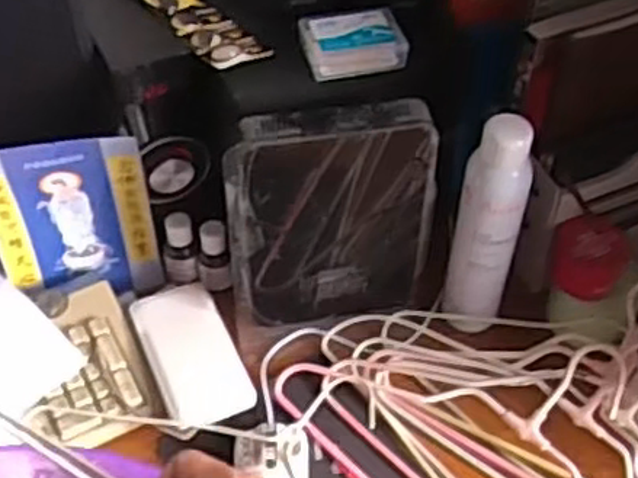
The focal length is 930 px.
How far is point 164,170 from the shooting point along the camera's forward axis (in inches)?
33.50

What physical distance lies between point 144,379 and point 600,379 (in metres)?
0.403

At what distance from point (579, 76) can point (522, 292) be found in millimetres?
253

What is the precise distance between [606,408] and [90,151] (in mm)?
494

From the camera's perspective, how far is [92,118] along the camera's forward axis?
829mm

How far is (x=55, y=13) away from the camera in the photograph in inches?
29.53

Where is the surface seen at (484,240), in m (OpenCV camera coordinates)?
(0.146, 0.001, 0.804)

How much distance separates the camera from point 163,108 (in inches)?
34.97

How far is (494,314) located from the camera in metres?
0.903

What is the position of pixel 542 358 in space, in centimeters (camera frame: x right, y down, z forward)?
(20.5, 10.9, 83.6)

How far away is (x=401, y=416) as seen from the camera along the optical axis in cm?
84.1

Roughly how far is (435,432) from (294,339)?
16.3 centimetres

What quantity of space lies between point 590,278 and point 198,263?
0.382 metres

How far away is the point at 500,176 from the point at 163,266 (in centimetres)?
35.8

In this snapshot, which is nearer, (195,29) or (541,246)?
(195,29)

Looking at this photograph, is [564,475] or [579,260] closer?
[564,475]

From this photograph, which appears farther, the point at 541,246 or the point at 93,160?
the point at 541,246

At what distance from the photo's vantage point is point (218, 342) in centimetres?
85.7

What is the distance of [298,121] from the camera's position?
2.371ft

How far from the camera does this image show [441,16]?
864 millimetres

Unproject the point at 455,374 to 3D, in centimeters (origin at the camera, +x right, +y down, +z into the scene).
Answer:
(12.5, 12.4, 84.2)
